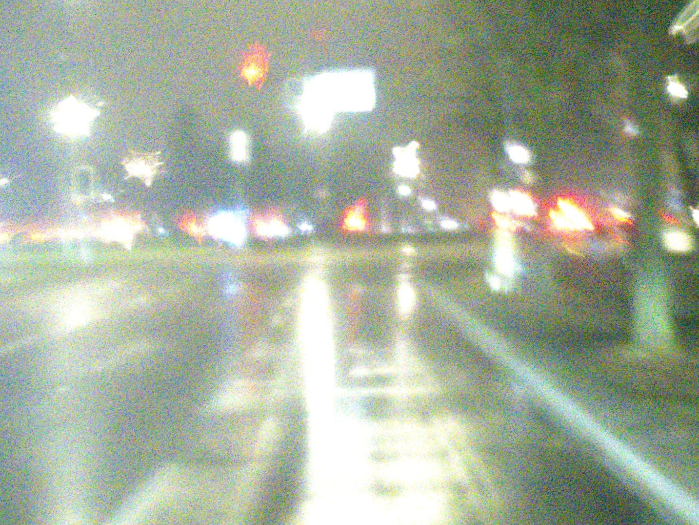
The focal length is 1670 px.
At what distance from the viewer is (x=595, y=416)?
43.7 ft

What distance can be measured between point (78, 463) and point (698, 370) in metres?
7.93

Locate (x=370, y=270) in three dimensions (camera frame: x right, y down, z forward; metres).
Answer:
(0.70, 0.27, 54.13)

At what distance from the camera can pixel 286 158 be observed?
5396cm

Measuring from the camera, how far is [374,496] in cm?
5387

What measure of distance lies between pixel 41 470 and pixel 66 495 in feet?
3.35

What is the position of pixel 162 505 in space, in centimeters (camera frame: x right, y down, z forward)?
(-109, 141, 976)

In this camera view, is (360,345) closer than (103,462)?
No

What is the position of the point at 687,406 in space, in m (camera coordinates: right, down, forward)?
(2.82, 1.19, 13.93)

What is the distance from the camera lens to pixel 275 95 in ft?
176

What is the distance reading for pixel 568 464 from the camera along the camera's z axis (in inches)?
454

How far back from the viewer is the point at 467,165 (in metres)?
53.7

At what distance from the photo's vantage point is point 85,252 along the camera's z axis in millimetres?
57026

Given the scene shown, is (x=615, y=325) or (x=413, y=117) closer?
(x=615, y=325)

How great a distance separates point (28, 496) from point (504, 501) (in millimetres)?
2842

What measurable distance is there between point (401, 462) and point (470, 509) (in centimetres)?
4475

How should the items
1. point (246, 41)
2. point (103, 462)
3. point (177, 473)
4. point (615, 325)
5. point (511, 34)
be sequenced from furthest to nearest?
point (246, 41)
point (511, 34)
point (615, 325)
point (103, 462)
point (177, 473)

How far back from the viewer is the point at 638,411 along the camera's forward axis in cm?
1315

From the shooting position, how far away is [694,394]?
14907mm

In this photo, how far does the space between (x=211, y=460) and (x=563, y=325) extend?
14.2 m

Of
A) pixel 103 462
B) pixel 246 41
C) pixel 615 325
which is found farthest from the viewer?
pixel 246 41

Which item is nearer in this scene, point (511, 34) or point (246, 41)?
point (511, 34)

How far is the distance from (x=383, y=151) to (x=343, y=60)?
316cm
